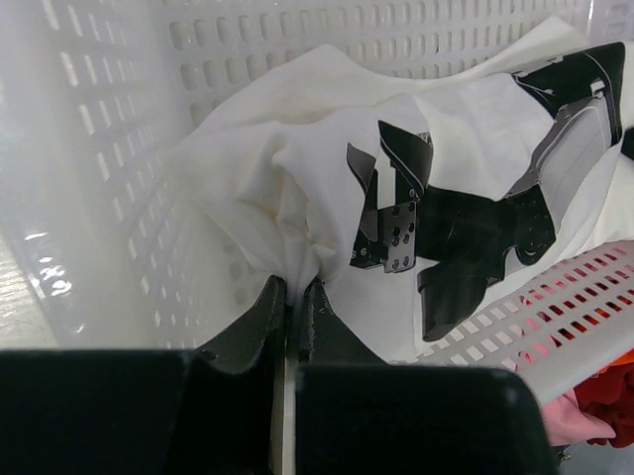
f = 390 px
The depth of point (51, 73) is 0.147 m.
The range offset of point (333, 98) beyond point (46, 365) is 0.145 m.
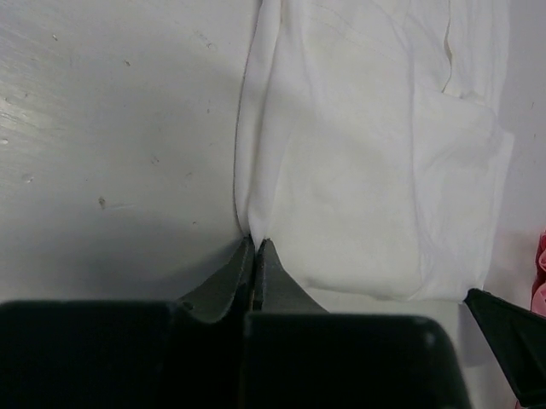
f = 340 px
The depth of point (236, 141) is 0.146 m.
